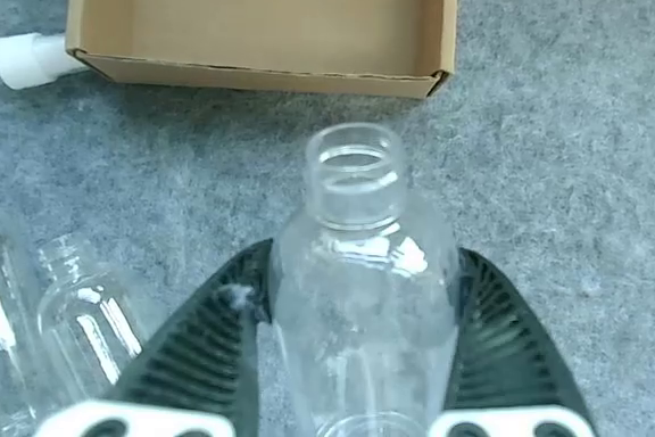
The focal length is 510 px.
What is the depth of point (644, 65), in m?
0.254
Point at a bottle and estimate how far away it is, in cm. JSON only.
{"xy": [93, 331], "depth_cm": 22.6}
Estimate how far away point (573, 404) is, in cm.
8.0
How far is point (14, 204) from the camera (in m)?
0.232
